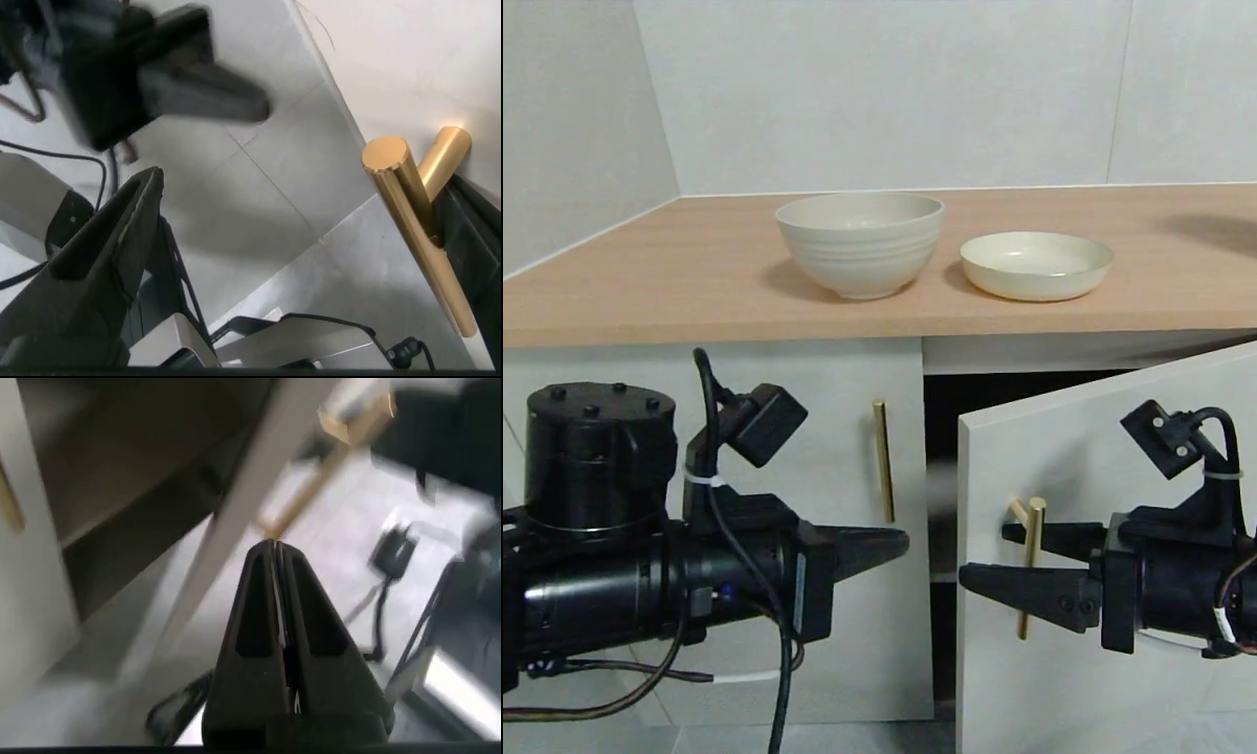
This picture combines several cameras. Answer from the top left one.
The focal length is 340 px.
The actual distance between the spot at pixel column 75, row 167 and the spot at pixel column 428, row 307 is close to 74.2cm.
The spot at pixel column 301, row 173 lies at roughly 74.0cm from the camera.
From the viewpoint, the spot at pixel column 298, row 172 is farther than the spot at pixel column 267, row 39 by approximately 18.6cm.
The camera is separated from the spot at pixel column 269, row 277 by 95.0cm.
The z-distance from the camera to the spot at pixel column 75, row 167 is 61.8cm.
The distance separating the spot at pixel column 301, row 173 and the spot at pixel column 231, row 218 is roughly 18.5cm.
